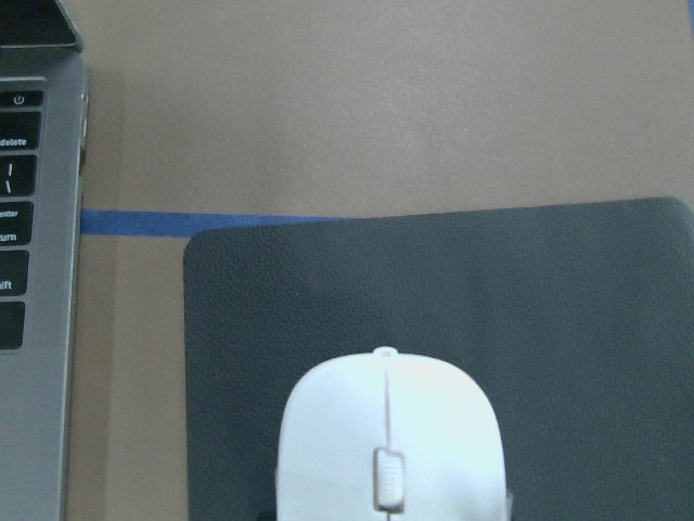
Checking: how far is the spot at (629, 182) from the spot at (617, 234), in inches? ~1.0 in
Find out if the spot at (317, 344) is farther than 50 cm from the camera no
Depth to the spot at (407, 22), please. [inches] ~8.8 in
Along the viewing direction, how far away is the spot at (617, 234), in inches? ~8.0 in
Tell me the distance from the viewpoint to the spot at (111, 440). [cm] ~17.4 cm
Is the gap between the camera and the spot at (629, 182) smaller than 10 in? yes
